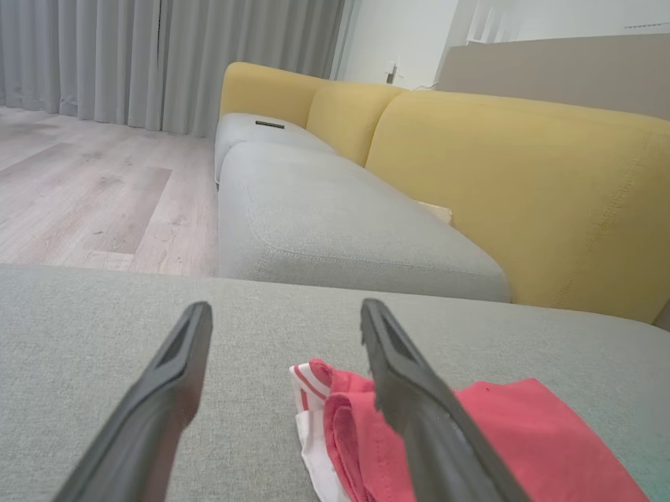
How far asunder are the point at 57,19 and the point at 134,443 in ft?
13.234

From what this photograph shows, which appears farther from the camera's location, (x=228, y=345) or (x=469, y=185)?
(x=469, y=185)

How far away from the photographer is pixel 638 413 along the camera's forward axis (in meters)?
0.372

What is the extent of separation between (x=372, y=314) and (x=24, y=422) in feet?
0.778

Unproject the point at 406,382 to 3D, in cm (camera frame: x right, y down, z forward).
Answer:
(1.4, 2.7, 7.9)

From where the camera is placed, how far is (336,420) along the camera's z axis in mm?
209

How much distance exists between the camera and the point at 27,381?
0.746 ft

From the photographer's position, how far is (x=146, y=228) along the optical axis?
1.384 meters

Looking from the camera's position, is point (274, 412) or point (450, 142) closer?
point (274, 412)

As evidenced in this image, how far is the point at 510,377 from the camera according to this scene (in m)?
0.370

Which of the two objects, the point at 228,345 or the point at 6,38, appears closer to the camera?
the point at 228,345

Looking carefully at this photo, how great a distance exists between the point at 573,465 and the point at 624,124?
76.0 cm

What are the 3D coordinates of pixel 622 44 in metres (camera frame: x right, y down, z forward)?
(0.737, -0.533, 1.093)

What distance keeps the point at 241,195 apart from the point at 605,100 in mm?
996

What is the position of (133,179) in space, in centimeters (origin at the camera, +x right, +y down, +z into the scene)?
(-104.9, -38.1, 191.4)

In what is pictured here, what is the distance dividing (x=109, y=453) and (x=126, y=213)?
1.647 m

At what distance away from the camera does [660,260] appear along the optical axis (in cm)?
79.9

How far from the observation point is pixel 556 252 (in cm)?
80.9

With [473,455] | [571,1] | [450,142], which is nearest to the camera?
[473,455]

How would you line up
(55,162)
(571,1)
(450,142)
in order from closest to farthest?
(450,142)
(571,1)
(55,162)

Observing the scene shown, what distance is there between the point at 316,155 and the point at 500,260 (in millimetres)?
810

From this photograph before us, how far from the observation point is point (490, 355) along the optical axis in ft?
1.309

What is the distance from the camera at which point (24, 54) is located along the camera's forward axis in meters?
2.876
